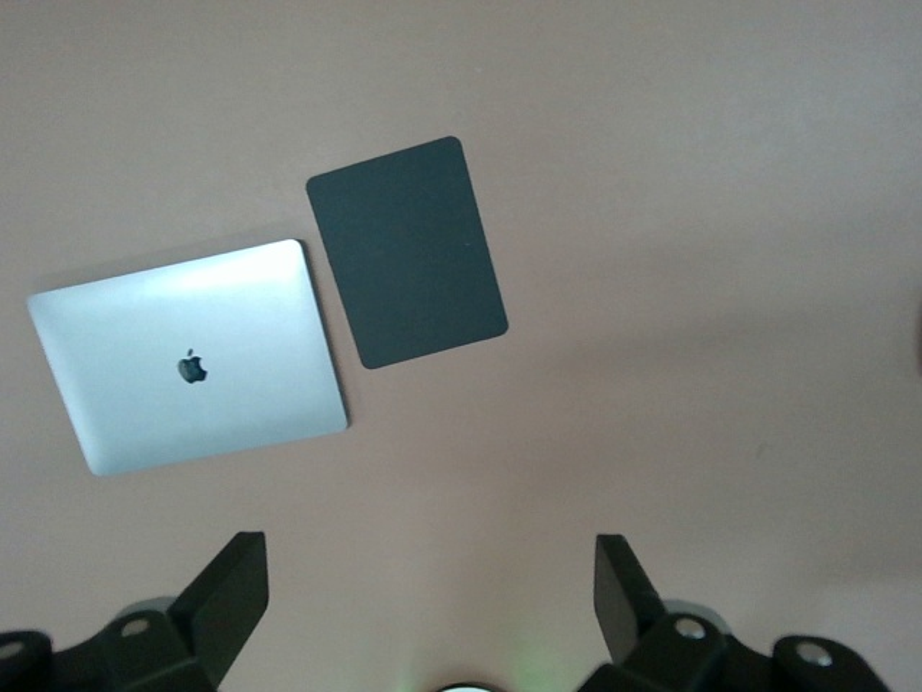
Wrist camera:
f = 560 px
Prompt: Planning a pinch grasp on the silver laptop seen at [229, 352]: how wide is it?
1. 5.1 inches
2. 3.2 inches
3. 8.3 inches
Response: 3

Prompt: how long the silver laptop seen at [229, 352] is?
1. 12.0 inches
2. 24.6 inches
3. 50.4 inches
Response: 1

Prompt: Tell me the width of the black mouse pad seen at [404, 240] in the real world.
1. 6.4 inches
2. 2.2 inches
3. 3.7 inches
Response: 1

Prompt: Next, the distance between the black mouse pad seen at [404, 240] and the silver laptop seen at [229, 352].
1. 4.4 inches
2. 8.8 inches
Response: 2

